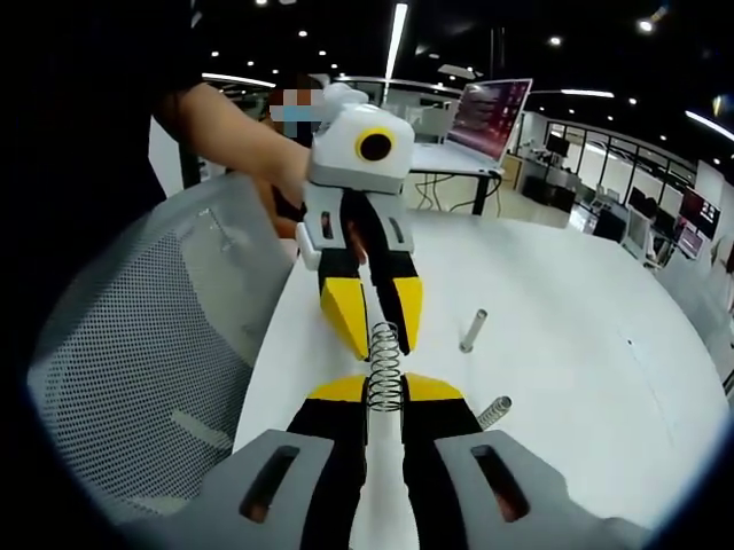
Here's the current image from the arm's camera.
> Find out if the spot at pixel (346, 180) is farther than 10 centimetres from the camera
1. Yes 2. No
1. Yes
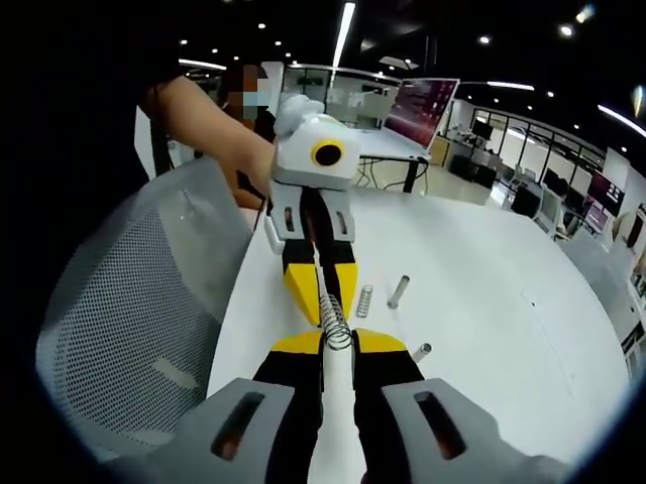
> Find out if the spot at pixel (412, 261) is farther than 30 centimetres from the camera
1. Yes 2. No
1. Yes
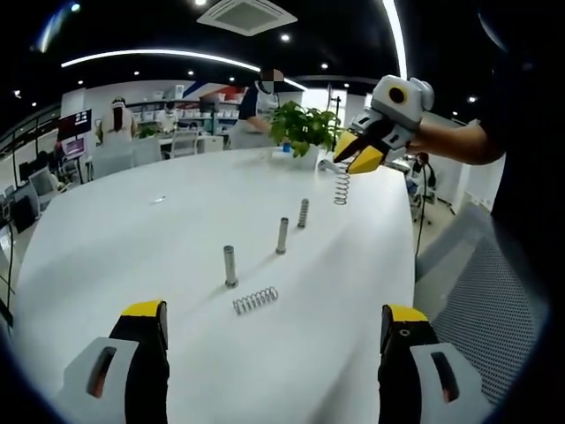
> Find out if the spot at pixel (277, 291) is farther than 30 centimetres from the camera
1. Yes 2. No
2. No
